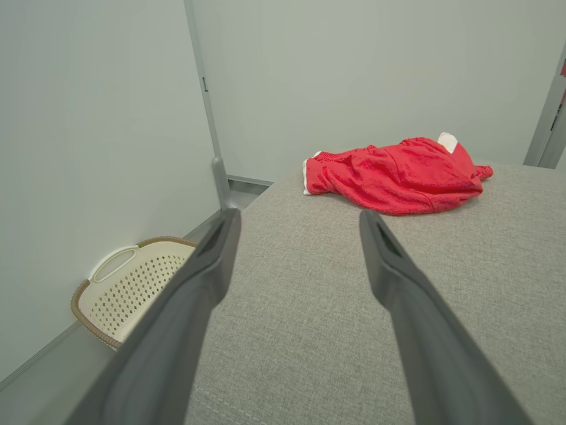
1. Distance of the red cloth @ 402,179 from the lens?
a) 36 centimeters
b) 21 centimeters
a) 36 centimeters
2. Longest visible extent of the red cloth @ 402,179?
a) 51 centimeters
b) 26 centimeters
b) 26 centimeters
